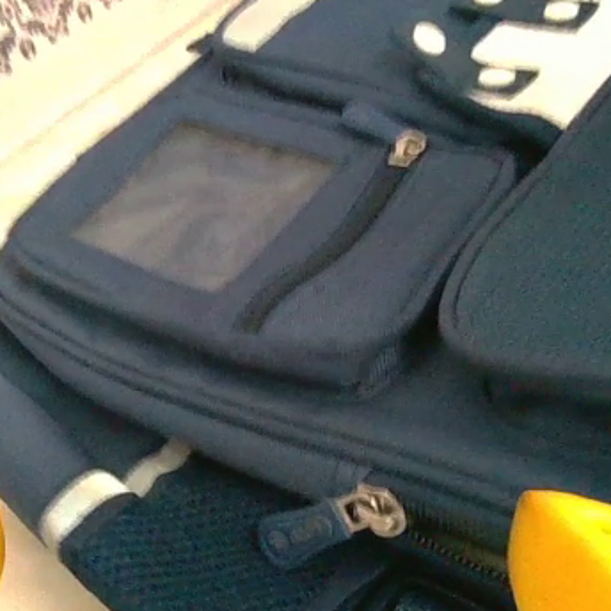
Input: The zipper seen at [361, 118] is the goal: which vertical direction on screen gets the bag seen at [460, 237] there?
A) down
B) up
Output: B) up
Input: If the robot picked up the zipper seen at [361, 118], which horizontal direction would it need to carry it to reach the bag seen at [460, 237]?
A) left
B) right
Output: B) right
